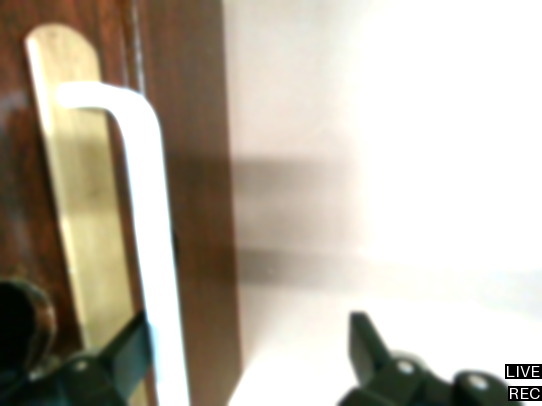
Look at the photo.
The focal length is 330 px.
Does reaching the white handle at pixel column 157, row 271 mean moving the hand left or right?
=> The lateral correction needed for the white handle at pixel column 157, row 271 is to the left.
